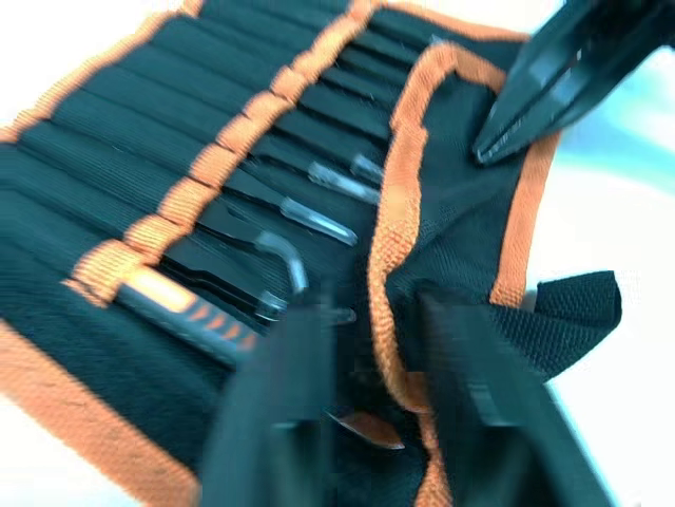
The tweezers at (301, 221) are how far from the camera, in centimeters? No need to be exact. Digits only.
12
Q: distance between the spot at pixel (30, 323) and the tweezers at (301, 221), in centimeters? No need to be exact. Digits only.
7
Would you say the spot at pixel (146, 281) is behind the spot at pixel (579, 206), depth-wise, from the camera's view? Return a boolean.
False
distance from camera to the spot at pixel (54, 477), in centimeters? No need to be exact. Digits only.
9
